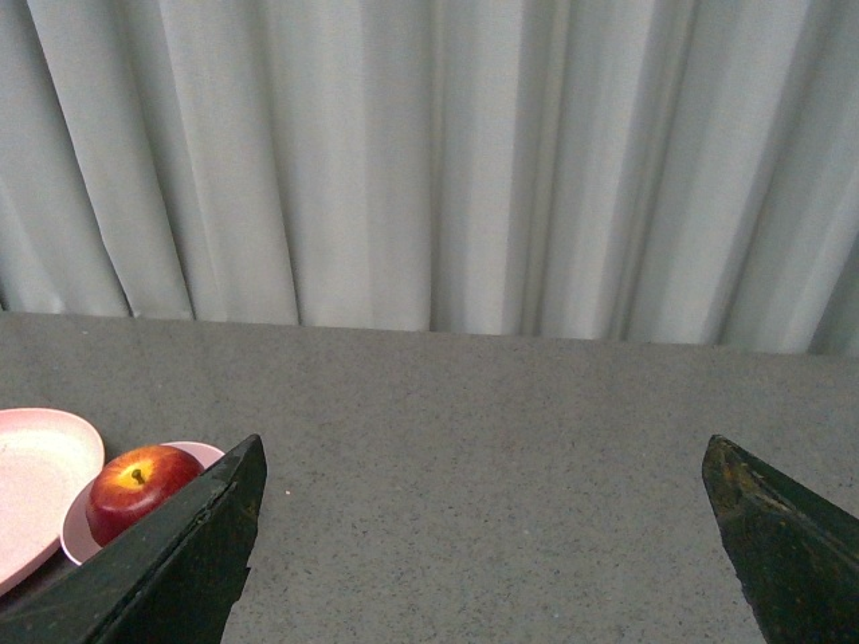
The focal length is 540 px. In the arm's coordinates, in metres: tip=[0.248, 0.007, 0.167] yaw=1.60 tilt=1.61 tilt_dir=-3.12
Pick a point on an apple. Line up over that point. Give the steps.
Apple: pixel (150, 472)
Spot straight below the gripper: below the picture
Error right in the picture ≈ -0.207 m
Error up in the picture ≈ 0.204 m
Picture right, in the arm's axes = (cos(yaw), sin(yaw)) = (cos(1.60), sin(1.60)) = (-0.029, 1.000)
Picture up, in the arm's axes = (-sin(yaw), cos(yaw)) = (-1.000, -0.029)
Move = error right · picture right + error up · picture up = -0.207 · (-0.029, 1.000) + 0.204 · (-1.000, -0.029) = (-0.198, -0.213) m
New position = tip + move = (0.248, 0.007) + (-0.198, -0.213) = (0.050, -0.206) m
Distance to move = √((-0.198)² + (-0.213)²) = 0.291 m
Lined up already (within 0.02 m)? 0.291 ≥ 0.02, so no
